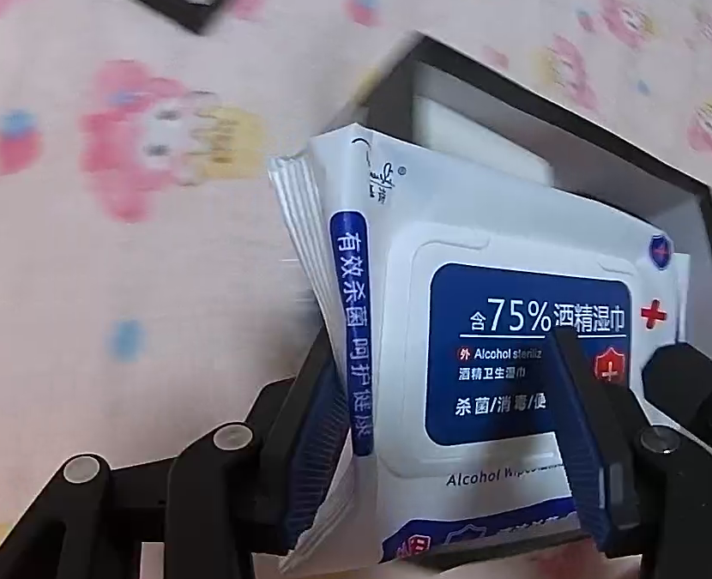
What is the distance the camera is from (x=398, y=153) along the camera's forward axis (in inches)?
4.43

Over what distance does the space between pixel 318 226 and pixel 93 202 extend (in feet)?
0.568

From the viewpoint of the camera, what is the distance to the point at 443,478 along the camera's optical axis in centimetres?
12.1

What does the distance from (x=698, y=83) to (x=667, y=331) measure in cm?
55.3

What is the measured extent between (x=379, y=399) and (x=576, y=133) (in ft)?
0.823

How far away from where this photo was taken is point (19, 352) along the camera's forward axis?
0.203m

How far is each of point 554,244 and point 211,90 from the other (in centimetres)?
21.5

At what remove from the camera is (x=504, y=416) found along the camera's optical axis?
0.125m

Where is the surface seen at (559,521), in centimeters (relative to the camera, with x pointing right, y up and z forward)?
(5.5, -7.0, 13.5)

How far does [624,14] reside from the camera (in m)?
0.514

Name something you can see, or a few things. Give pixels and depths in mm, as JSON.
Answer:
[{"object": "pink bedsheet", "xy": [102, 245], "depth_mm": 230}, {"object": "black box", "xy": [697, 213], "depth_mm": 365}, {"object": "wipes pack", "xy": [490, 331], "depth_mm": 123}]

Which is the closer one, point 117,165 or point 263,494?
point 263,494

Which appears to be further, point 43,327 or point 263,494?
point 43,327

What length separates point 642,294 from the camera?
0.481ft

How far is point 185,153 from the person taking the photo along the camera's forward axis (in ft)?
0.843

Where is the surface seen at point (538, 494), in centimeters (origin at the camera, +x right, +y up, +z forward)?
(4.7, -5.8, 13.1)

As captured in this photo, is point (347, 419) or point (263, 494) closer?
point (263, 494)

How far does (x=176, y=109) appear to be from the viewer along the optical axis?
0.260 metres
